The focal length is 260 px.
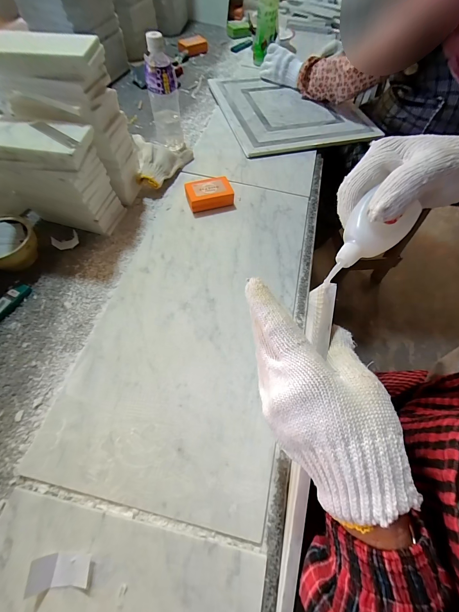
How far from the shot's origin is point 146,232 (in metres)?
0.529

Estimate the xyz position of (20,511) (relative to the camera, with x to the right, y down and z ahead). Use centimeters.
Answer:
(-23.8, 23.4, 30.8)

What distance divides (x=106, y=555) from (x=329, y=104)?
106.7cm

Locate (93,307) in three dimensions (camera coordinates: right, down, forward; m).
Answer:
(-0.227, 0.003, 0.445)

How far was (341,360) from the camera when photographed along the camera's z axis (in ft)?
0.621

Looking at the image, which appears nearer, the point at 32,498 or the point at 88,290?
the point at 32,498

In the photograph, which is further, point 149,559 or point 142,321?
point 142,321

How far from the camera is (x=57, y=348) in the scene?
41.0cm

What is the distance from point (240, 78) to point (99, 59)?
60.5 centimetres

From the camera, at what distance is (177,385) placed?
0.380m

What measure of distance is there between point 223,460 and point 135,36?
1.307 metres

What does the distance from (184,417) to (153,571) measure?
0.153 m

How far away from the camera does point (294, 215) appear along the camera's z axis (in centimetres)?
55.7

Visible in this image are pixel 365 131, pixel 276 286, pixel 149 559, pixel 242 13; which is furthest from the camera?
pixel 242 13

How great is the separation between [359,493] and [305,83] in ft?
3.240

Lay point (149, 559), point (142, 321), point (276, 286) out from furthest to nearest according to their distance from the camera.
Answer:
point (276, 286), point (142, 321), point (149, 559)

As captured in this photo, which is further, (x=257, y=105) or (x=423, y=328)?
(x=423, y=328)

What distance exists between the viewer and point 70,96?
1.330ft

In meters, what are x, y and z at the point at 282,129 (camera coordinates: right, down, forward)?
(0.141, -0.473, 0.691)

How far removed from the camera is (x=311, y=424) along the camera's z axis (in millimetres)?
161

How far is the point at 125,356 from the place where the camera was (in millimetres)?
397

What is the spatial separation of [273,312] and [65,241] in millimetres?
487

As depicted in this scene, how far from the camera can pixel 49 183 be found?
1.399ft
